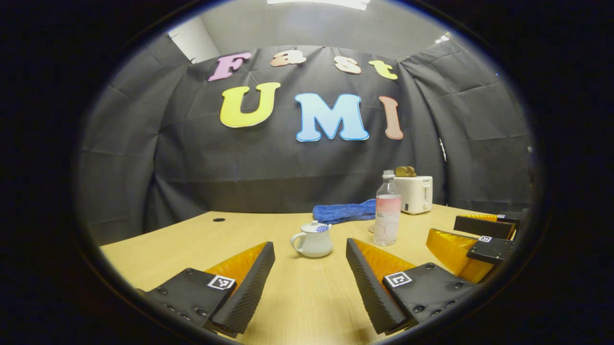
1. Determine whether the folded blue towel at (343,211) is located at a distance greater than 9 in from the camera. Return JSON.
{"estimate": true}
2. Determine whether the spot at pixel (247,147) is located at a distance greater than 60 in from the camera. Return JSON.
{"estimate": false}
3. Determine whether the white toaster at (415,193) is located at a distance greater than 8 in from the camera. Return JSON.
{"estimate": true}
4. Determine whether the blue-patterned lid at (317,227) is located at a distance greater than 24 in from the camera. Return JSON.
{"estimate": false}
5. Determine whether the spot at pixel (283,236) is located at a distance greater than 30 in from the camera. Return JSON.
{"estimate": false}
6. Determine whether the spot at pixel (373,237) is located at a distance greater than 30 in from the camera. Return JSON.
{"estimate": false}
